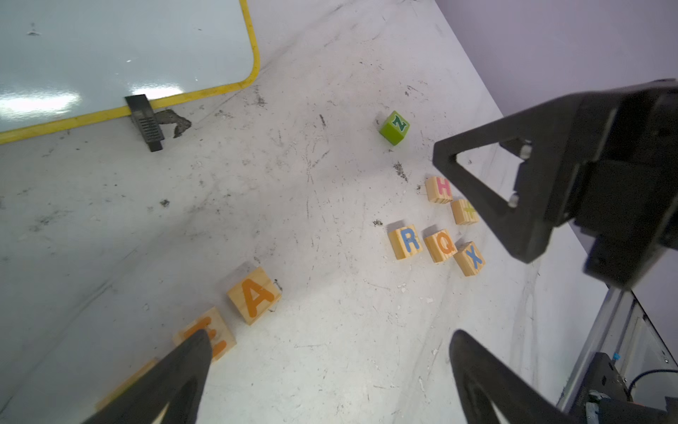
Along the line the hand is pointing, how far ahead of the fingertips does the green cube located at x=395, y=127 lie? Estimated 0.259 metres.
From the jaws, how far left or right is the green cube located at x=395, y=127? For the green cube located at x=395, y=127: 0.080 metres right.
